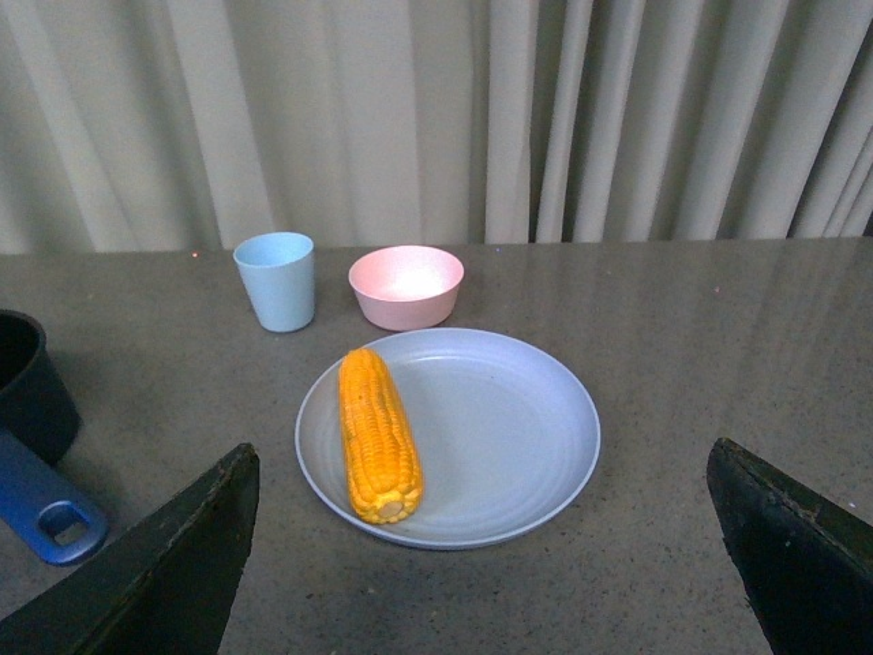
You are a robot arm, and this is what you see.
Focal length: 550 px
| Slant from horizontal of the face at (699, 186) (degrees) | 85° |
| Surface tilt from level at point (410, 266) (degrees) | 56° |
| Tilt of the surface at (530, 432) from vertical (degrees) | 86° |
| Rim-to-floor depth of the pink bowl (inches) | 1.6 inches |
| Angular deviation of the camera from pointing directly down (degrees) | 57° |
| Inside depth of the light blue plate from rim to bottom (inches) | 0.9 inches |
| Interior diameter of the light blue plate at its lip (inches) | 7.9 inches |
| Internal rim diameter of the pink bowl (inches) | 4.3 inches |
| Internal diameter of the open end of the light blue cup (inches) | 2.8 inches |
